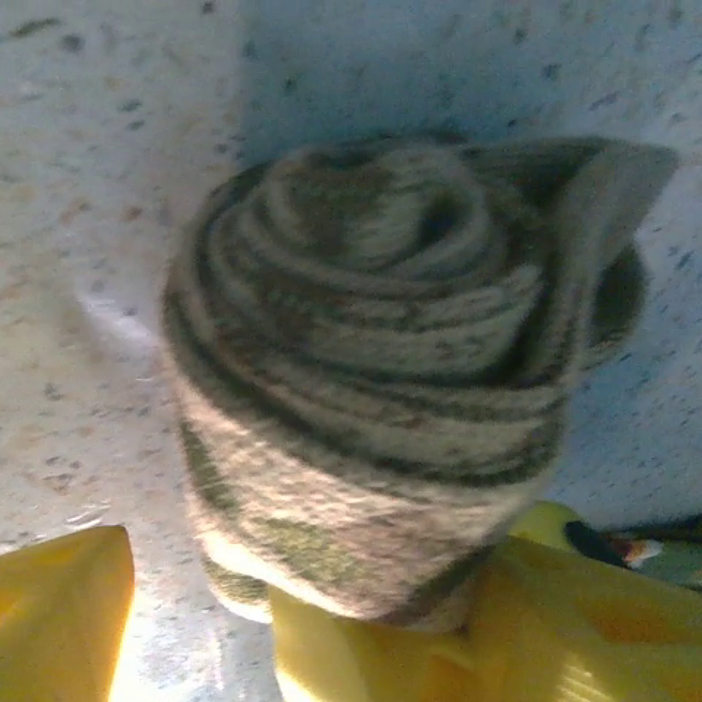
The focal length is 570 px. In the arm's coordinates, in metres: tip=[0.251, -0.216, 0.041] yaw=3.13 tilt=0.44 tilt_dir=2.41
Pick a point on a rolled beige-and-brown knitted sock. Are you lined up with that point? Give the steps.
Rolled beige-and-brown knitted sock: at (375, 395)
Where the gripper would land: (241, 415)
Error right in the picture: about 0.006 m
Error up in the picture: about 0.044 m
Picture right, in the arm's axes = (cos(yaw), sin(yaw)) = (cos(3.13), sin(3.13)) = (-1.000, 0.012)
Picture up, in the arm's axes = (-sin(yaw), cos(yaw)) = (-0.012, -1.000)
Move = error right * picture right + error up * picture up = 0.006 * (-1.000, 0.012) + 0.044 * (-0.012, -1.000) = (-0.007, -0.044) m
New position = tip + move = (0.251, -0.216) + (-0.007, -0.044) = (0.244, -0.260) m
Length of the move = sqrt((-0.007)^2 + (-0.044)^2) = 0.045 m
Lined up (within 0.02 m)? 0.045 >= 0.02, so no
